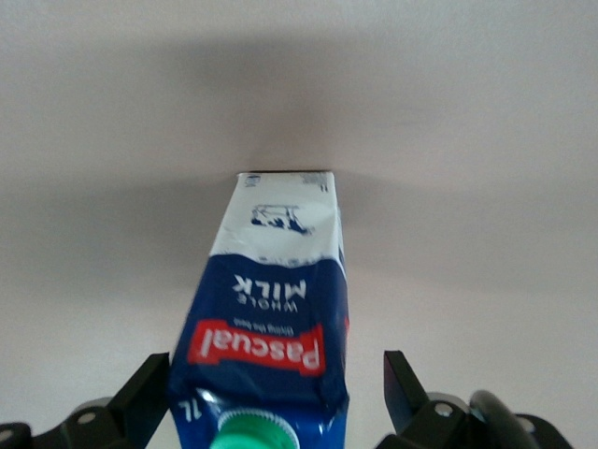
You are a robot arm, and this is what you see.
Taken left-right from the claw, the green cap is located 0.009 metres to the left.
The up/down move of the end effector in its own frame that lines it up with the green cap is 0.007 metres down.
